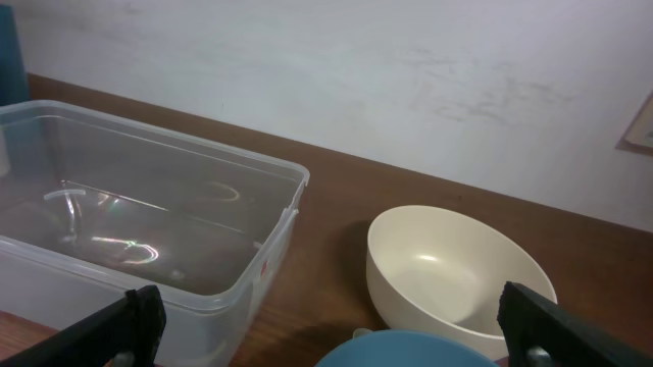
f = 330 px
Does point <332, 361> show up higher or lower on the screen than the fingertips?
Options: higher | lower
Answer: lower
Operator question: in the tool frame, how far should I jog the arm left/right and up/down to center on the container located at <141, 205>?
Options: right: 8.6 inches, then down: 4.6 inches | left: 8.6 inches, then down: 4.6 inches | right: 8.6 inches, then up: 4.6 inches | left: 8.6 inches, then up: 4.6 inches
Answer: left: 8.6 inches, then down: 4.6 inches
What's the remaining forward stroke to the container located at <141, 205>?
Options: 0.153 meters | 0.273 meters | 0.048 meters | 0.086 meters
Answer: 0.273 meters
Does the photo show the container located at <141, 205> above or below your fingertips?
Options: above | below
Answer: above
